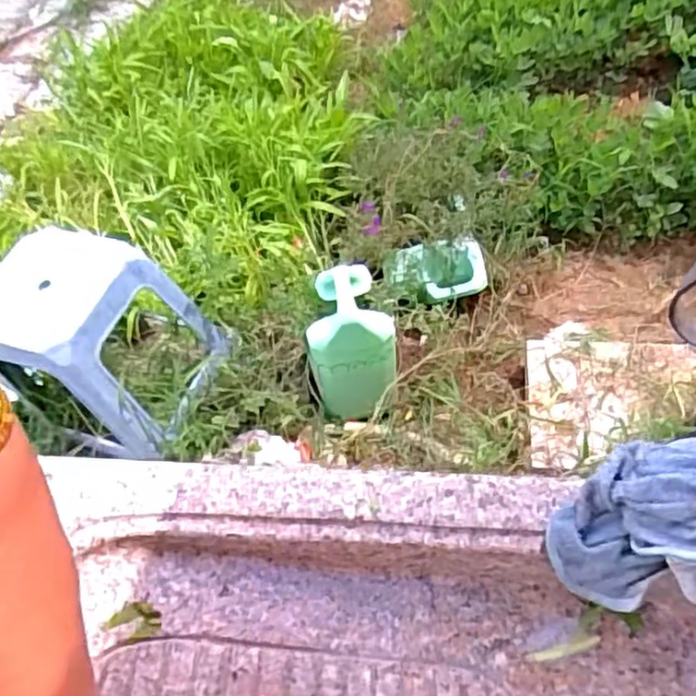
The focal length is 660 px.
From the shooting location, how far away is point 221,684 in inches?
17.43

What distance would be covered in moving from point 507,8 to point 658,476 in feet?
5.37

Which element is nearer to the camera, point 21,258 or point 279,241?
point 21,258

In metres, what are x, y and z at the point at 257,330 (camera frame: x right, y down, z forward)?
(-0.175, -0.035, 1.320)

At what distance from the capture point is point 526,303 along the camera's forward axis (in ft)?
4.85

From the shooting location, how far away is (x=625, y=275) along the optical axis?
4.841 feet

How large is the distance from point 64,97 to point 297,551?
207.0cm

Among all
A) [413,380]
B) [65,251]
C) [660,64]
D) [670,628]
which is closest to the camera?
[670,628]

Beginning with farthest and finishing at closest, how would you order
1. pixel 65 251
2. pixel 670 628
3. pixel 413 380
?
pixel 413 380
pixel 65 251
pixel 670 628

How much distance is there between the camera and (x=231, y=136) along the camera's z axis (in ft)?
5.09

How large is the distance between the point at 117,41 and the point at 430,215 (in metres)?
1.21

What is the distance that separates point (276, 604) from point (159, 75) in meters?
1.84

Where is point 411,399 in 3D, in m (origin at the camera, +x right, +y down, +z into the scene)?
(0.133, 0.107, 1.349)

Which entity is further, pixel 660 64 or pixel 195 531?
pixel 660 64

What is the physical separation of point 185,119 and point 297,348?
0.73m

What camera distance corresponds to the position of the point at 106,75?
2.02 metres

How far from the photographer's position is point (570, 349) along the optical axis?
4.240 ft

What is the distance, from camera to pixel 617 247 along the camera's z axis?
4.947 feet

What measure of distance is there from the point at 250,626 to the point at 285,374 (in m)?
0.88

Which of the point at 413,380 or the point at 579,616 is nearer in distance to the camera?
the point at 579,616

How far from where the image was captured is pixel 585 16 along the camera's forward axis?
166.5cm

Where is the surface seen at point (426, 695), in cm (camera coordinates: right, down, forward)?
(5.3, 23.1, 43.7)

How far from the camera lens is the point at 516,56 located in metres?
1.64
